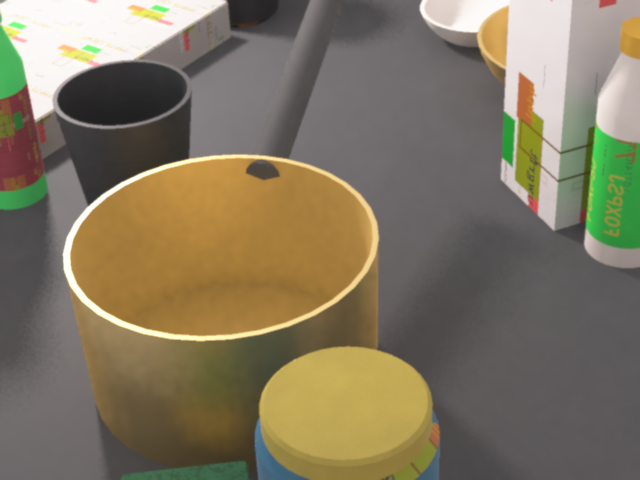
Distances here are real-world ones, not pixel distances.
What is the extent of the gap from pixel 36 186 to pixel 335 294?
0.812ft

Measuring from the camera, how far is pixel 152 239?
30.66 inches

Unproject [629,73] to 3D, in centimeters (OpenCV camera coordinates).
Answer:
(18.0, -9.7, 75.2)

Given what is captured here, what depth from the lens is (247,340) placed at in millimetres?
634

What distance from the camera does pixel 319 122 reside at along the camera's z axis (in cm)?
98.1

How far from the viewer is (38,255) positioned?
2.811 ft

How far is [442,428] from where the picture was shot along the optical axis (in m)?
0.709

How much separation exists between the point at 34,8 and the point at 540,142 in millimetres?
477

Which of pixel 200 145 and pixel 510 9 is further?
pixel 200 145

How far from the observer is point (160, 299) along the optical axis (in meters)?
0.803

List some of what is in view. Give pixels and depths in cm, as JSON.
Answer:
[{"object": "cup", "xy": [118, 105], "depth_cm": 87.1}, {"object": "bowl", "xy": [459, 18], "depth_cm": 110.1}]

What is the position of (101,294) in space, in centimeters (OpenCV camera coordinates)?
(-12.7, 3.2, 75.3)

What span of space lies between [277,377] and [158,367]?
80 millimetres

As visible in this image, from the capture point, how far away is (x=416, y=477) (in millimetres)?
571

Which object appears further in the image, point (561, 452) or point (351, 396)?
point (561, 452)

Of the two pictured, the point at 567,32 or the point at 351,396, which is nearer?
the point at 351,396

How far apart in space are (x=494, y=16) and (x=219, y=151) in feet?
0.801

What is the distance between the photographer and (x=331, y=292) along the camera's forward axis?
0.792 metres
